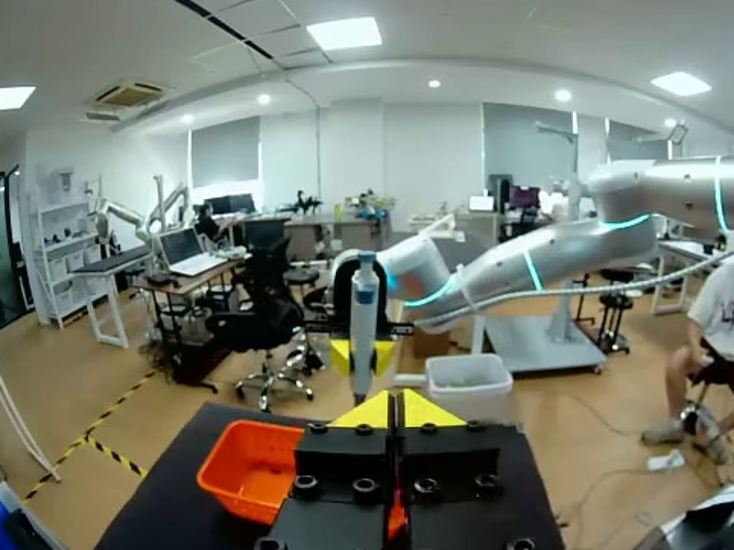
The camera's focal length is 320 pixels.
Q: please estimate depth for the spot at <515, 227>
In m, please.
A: 4.17
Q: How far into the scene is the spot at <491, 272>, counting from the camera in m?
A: 0.51
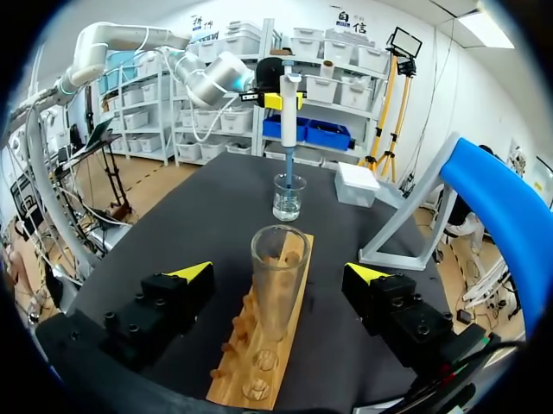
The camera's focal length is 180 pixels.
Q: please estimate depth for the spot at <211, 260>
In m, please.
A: 0.28
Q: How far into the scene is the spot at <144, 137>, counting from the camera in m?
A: 2.26
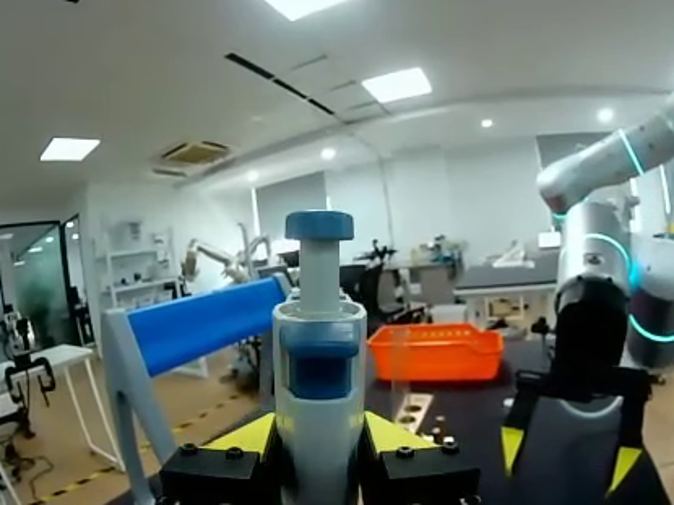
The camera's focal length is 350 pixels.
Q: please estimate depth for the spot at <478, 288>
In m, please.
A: 1.90
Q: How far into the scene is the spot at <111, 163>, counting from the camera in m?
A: 3.69
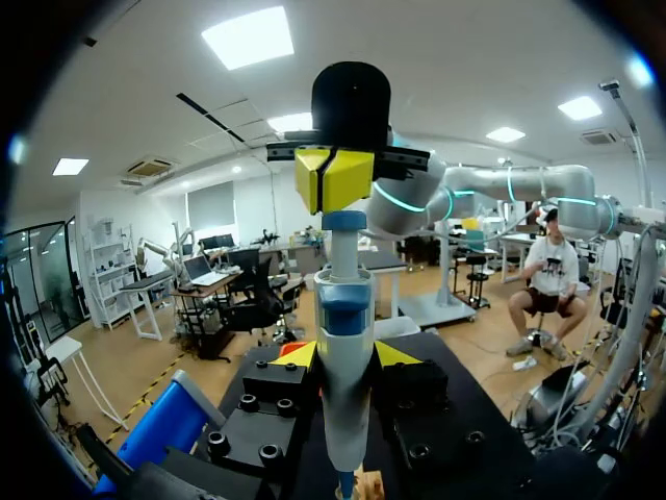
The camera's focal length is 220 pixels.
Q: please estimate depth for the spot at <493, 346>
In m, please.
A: 1.58
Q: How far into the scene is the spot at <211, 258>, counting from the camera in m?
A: 4.48
